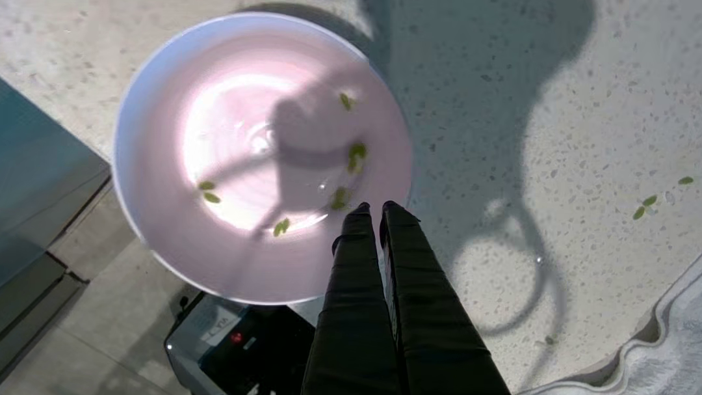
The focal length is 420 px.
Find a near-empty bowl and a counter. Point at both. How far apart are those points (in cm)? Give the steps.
Near-empty bowl: at (231, 247), depth ~ 20.8 cm
Counter: at (582, 97), depth ~ 21.4 cm
Difference in the image plane ~ 19.5 cm
Depth difference = 21.4 - 20.8 = 0.6 cm
Distance = sqrt(difference in the image plane**2 + depth difference**2) = sqrt(19.5**2 + 0.6**2) = 19.5 cm
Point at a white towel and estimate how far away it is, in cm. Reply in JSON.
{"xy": [680, 364], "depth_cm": 26.7}
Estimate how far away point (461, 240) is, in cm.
24.1
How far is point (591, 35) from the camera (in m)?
0.20
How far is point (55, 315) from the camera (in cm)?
101.2
